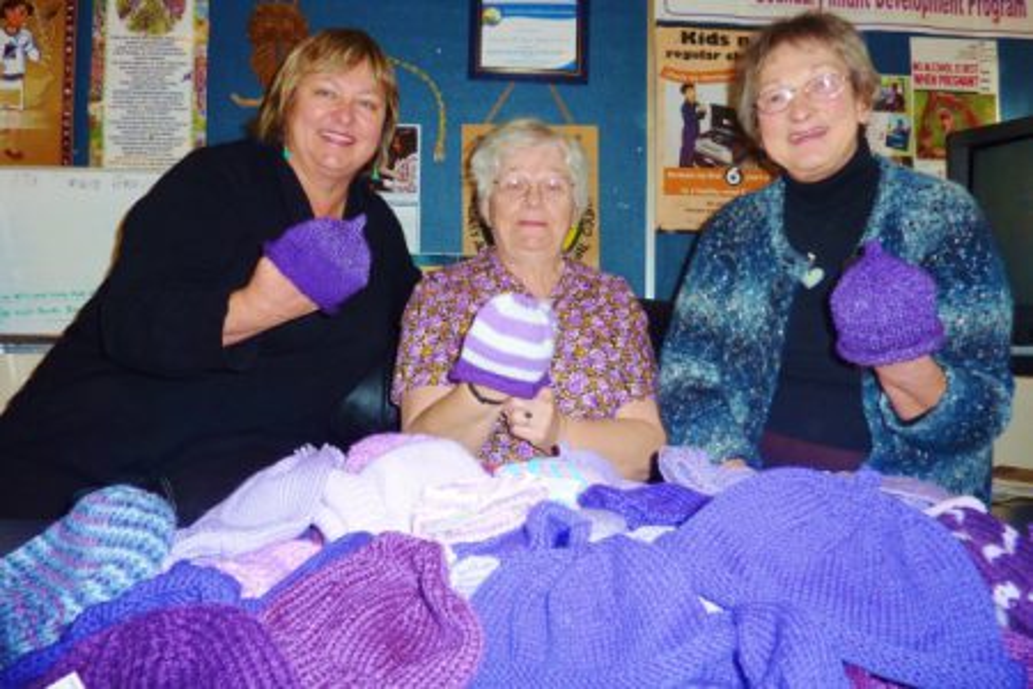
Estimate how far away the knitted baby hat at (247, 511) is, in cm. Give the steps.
Edge pixels: (166, 563), (345, 461)
Physical size ≈ 15.0 cm
Apparent size = √((345 - 166)² + (563 - 461)²) = 206 px
Focal length ≈ 770 px
Depth = focal length × physical size / apparent size = 770 × 15.0 / 206 = 56.1 cm
